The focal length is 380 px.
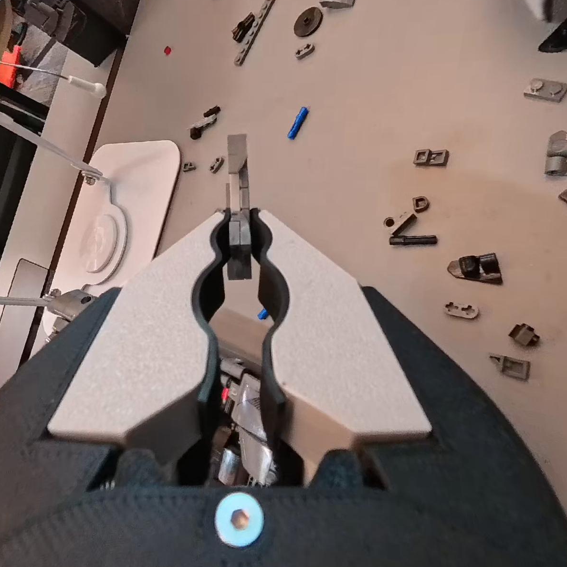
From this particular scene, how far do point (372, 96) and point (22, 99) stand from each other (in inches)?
66.95

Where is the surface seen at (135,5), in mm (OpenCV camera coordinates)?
(-186, -349, 437)

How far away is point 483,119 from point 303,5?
0.595 feet

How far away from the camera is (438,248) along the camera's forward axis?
214mm

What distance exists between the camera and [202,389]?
0.07 meters

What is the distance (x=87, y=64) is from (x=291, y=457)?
0.56 meters

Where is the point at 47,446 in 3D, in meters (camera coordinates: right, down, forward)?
(-0.038, 0.026, 0.060)

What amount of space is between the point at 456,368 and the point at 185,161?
12.36 inches

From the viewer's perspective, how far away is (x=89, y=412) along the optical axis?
0.07 meters

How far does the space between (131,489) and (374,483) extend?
36mm

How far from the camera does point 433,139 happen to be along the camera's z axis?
8.84 inches

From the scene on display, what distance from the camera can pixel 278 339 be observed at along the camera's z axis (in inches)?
3.22

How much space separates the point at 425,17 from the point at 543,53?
7.5 centimetres

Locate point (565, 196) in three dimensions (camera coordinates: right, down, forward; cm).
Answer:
(12.5, -4.0, 18.6)

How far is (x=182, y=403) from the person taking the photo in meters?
0.07

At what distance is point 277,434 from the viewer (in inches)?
3.14

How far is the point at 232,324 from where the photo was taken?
27.9 cm

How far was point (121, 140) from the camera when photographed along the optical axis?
40.3 centimetres
